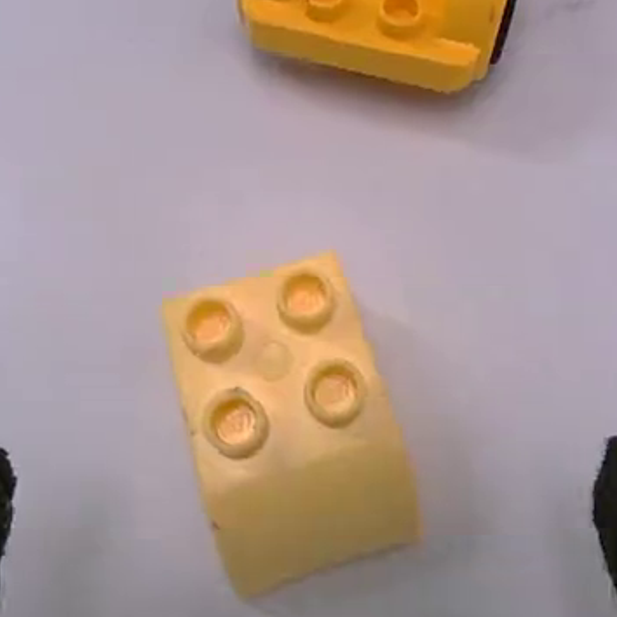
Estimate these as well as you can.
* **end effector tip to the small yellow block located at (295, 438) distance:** 11 mm
